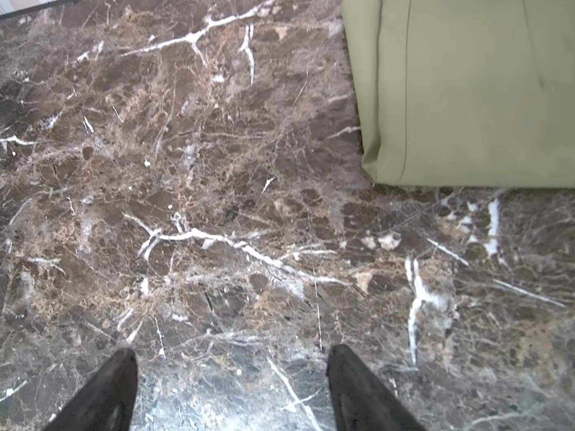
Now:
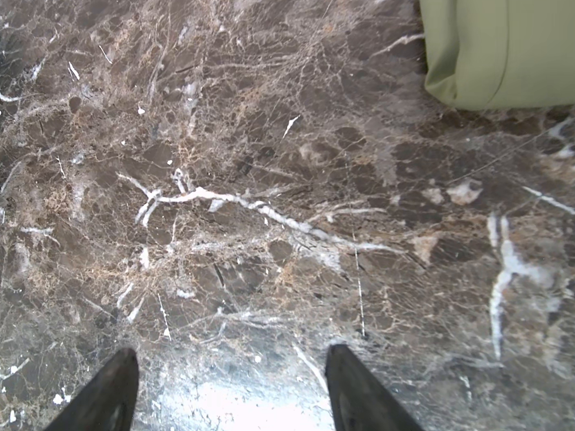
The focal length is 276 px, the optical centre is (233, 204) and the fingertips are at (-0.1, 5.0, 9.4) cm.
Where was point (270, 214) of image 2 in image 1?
[251, 252]
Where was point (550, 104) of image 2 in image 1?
[438, 185]
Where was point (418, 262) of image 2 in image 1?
[360, 292]
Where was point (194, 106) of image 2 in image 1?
[192, 163]
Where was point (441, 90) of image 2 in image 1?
[370, 169]
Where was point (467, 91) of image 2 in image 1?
[383, 173]
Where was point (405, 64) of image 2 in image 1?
[349, 147]
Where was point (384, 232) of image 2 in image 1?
[335, 269]
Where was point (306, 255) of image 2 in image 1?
[278, 285]
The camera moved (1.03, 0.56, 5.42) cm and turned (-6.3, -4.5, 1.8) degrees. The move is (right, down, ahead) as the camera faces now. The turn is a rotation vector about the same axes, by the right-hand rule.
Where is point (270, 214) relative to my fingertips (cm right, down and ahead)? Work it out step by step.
Same point in image 1: (251, 252)
Lens distortion: small
With the camera's turn undone = (251, 252) rotated by (6.3, 4.5, -1.8) degrees = (274, 221)
Parallax in y = 221 − 214 = 7 px, too small to triangulate
Depth ≈ 19.6 cm
Right of the camera = (x − centre x) × depth ÷ focal length = (270 − 233) × 19.6 ÷ 276 = 2.6 cm
Down from the camera = (y − centre y) × depth ÷ focal length = (214 − 204) × 19.6 ÷ 276 = 0.7 cm
Offset = (right, down, depth) − fingertips = (2.6, 0.7, 19.6) − (-0.1, 5.0, 9.4) = (2.7, -4.3, 10.2) cm
Would the fingertips close on that exact spot? no
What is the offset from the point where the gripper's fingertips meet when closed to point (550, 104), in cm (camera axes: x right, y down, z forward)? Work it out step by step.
Same point in image 1: (438, 185)
Lens distortion: small
With the camera's turn undone = (438, 185) rotated by (6.3, 4.5, -1.8) degrees = (476, 144)
Parallax in x = 476 − 550 = -74 px
Pixels from centre = 476 − 233 = 243 px
Depth = (focal length × move right − pixels from centre × move ahead) ÷ parallax = (276 × 1.03 − 243 × 5.42) ÷ (-74) = (284.28 − 1317.06) ÷ (-74) = -1032.78 ÷ (-74) = 14.0 cm
Right of the camera ≈ 16.2 cm
Down from the camera ≈ -4.9 cm
Offset = (right, down, depth) − fingertips = (16.2, -4.9, 14.0) − (-0.1, 5.0, 9.4) = (16.3, -9.9, 4.6) cm
Would the fingertips close on that exact spot? no
